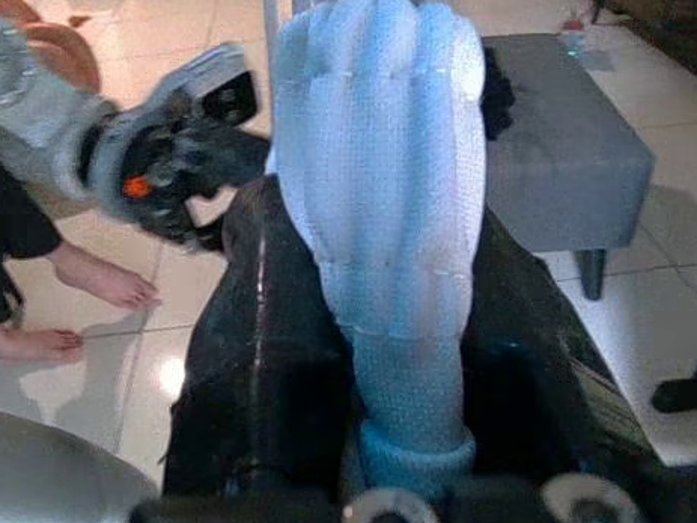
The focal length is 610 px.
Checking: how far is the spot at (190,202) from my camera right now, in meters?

It's 0.310 m away.

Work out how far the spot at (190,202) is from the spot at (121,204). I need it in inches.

I'd say 1.5 in.

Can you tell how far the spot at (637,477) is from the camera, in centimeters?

Its depth is about 6.4 cm.

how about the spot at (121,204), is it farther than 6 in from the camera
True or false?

true

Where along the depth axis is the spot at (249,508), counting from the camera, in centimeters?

About 6.0 cm from the camera.

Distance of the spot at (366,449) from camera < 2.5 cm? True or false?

false

